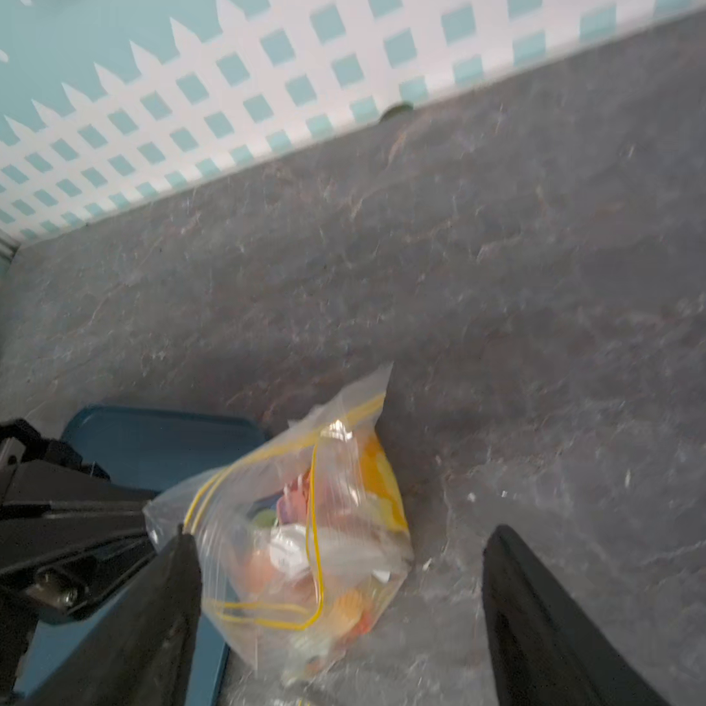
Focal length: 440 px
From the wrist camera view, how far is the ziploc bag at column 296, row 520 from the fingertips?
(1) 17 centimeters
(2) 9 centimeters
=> 2
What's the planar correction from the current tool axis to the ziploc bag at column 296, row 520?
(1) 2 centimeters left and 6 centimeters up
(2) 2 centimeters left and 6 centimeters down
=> 2
